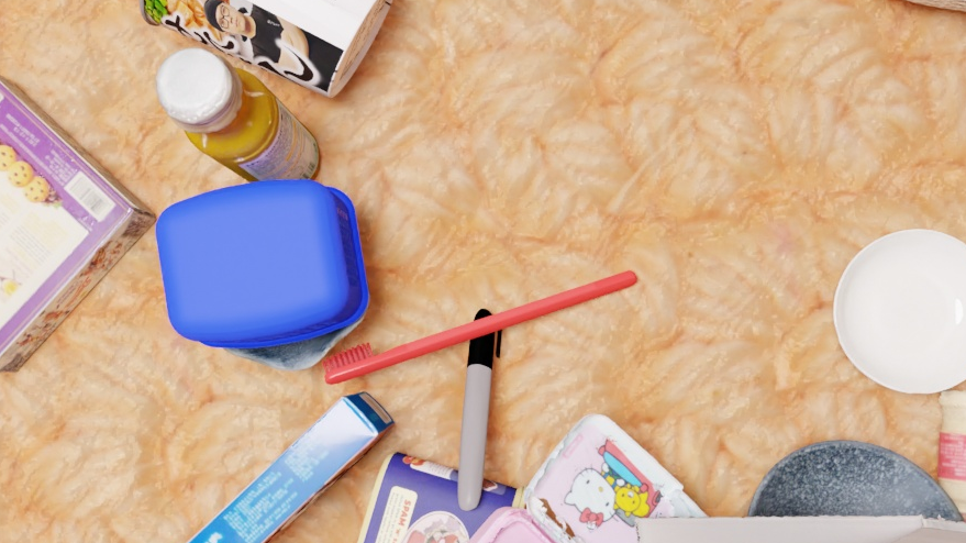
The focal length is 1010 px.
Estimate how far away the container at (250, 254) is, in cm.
59.5
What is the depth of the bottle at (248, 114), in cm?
59.1
